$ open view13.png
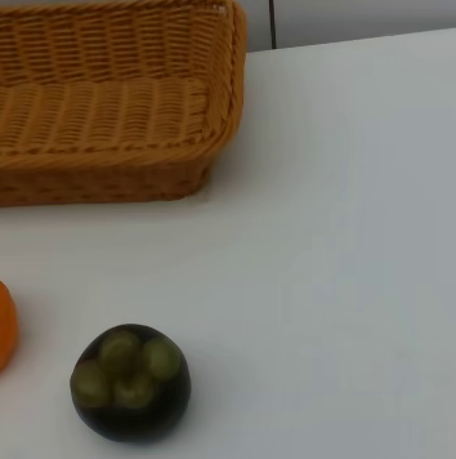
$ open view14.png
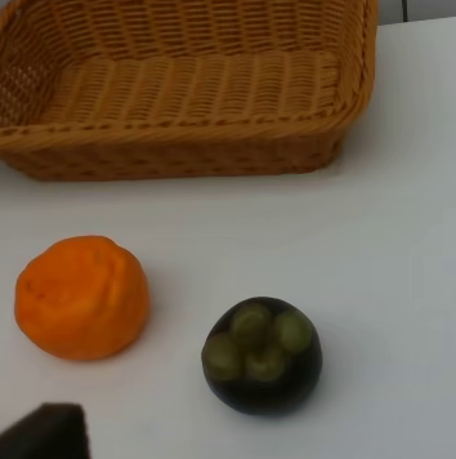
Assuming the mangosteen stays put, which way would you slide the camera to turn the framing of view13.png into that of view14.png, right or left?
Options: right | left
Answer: left
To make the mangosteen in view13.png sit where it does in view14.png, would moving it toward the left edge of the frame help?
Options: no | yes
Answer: no
